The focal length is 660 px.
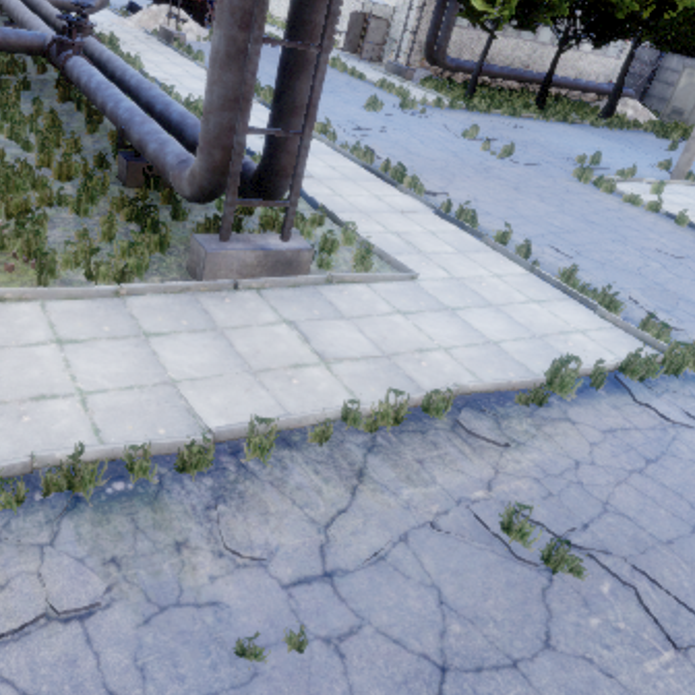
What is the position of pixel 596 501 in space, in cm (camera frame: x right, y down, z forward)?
(261, 164, 729)

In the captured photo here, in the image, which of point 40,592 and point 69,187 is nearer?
point 40,592

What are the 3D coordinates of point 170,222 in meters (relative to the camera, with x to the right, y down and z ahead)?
(-3.04, -2.13, 11.03)

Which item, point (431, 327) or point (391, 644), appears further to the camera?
point (431, 327)

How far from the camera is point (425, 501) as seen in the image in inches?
258

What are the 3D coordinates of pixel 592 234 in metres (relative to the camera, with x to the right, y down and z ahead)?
(5.83, -2.72, 16.57)

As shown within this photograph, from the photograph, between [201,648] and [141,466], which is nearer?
[201,648]

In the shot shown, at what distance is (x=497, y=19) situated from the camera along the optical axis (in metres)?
29.9

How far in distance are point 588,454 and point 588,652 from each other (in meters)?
2.96

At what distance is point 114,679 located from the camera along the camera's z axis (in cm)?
422

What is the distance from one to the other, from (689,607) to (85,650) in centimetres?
518

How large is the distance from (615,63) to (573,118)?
1501cm

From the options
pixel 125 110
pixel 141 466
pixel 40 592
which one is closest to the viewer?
pixel 40 592

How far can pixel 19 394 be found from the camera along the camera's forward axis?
20.8 feet

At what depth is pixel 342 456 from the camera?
683 centimetres

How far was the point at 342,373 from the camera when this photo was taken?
8.22 meters

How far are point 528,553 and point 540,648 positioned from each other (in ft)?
3.28

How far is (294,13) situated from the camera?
28.4 ft

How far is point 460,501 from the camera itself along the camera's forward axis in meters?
6.70

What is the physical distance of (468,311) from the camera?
10814 millimetres

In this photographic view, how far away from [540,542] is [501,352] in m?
3.85

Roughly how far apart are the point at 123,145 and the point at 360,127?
1109 cm

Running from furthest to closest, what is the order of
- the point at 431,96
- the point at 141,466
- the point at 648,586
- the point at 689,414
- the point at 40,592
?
the point at 431,96 → the point at 689,414 → the point at 648,586 → the point at 141,466 → the point at 40,592
